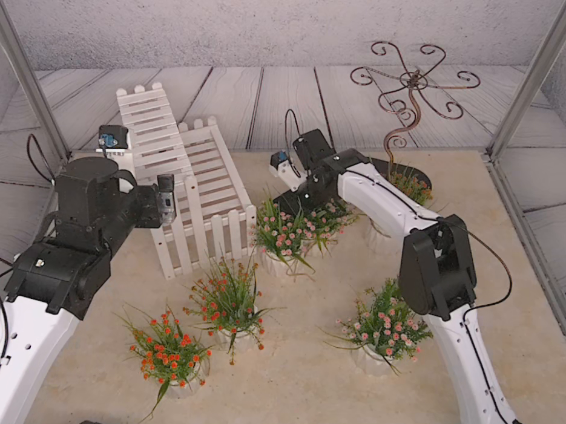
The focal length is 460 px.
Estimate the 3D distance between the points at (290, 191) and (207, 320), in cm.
31.4
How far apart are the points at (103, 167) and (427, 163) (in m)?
0.940
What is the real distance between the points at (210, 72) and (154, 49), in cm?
13.8
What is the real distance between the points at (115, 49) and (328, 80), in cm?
50.1
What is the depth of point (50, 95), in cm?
113.5
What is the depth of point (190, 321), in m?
0.763
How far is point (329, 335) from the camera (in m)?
0.770
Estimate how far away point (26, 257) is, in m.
0.475
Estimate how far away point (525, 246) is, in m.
1.061
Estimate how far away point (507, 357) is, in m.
0.874
